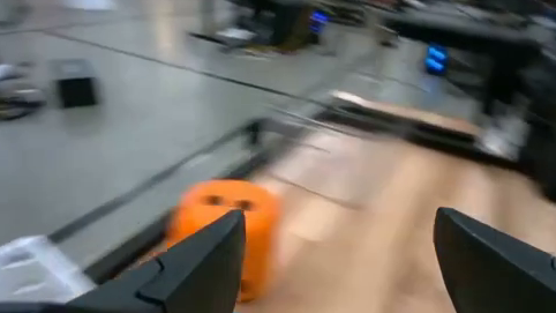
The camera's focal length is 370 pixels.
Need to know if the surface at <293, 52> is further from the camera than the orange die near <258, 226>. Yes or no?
Yes

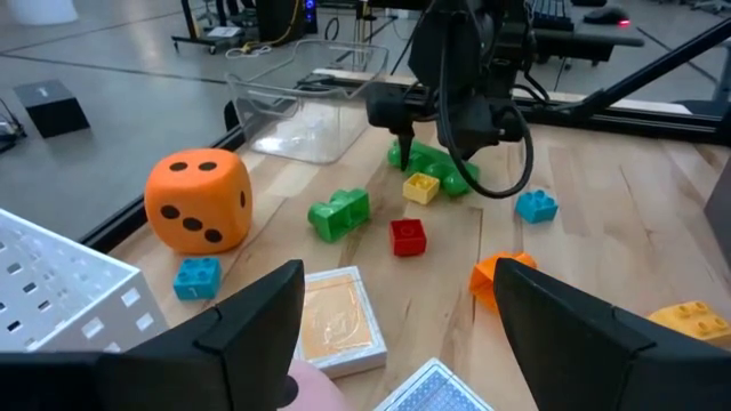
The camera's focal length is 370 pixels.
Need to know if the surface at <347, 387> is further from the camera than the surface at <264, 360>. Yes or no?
Yes

